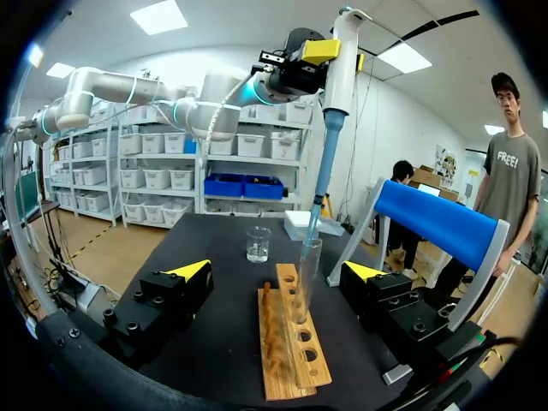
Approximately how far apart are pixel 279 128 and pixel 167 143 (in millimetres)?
1361

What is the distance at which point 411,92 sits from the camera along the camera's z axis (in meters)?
2.232

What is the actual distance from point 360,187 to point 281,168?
4.402 feet

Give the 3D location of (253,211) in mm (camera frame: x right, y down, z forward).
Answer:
(-314, 138, 2275)

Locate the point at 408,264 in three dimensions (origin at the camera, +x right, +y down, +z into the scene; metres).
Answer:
(1.401, 0.677, 1.475)

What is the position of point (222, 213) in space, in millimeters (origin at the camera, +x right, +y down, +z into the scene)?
(-645, 147, 2027)

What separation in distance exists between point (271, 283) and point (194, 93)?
2.148 m

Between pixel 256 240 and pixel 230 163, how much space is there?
6.838 feet

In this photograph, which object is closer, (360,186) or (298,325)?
(298,325)

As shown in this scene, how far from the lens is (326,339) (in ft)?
0.795

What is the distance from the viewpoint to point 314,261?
172mm

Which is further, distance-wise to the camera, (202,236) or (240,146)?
(240,146)

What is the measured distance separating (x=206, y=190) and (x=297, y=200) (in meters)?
1.018

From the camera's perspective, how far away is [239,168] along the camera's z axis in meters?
2.389

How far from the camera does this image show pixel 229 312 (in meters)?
0.289

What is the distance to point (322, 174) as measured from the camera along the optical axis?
160mm

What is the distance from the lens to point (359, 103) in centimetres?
232.2

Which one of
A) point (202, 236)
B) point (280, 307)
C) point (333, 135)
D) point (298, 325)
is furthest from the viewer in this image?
point (202, 236)

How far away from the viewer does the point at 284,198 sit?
203.5 cm

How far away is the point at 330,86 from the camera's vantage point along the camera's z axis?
132mm

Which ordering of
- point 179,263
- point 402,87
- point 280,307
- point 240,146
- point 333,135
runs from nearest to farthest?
point 333,135, point 280,307, point 179,263, point 240,146, point 402,87

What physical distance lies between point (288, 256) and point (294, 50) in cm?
49.3

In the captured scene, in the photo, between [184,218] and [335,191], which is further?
[335,191]
